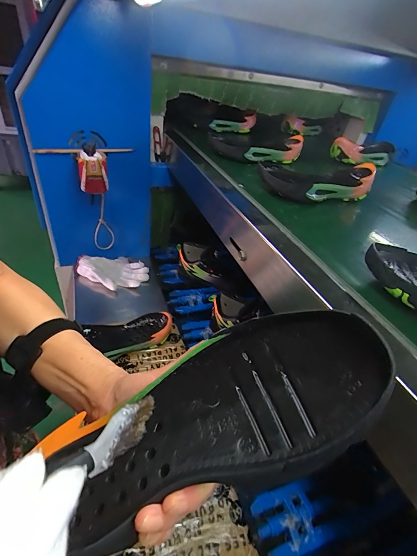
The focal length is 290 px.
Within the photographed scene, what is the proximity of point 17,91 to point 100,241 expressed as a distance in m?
0.394

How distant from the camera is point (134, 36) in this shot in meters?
0.641

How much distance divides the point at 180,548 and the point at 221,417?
0.371 m

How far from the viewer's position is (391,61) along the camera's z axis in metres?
0.834

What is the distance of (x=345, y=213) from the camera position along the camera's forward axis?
55.4 cm

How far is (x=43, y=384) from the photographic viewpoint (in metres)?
0.283

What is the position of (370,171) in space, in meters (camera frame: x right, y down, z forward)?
(0.311, -0.205, 0.557)

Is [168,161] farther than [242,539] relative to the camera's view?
Yes

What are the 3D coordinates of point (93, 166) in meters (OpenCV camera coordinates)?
(-0.273, -0.265, 0.689)

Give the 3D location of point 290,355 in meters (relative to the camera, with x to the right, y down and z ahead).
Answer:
(0.055, 0.053, 0.196)

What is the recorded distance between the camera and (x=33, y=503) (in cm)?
14.2

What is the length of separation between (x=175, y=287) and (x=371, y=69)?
3.206ft

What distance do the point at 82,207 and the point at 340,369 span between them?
80.2cm

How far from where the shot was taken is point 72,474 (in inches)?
6.23

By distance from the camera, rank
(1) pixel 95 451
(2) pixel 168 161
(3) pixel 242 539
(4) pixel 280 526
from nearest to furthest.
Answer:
(1) pixel 95 451
(3) pixel 242 539
(4) pixel 280 526
(2) pixel 168 161

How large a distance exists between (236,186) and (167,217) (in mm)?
398

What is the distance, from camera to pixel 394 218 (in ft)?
1.737

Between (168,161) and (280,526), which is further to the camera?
(168,161)

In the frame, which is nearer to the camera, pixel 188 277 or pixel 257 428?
pixel 257 428

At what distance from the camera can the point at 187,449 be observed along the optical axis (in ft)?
0.631

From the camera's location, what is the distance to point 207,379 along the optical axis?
8.60 inches

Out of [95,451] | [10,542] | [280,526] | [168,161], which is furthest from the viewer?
[168,161]

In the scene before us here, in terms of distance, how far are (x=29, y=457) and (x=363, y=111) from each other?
1.161 metres
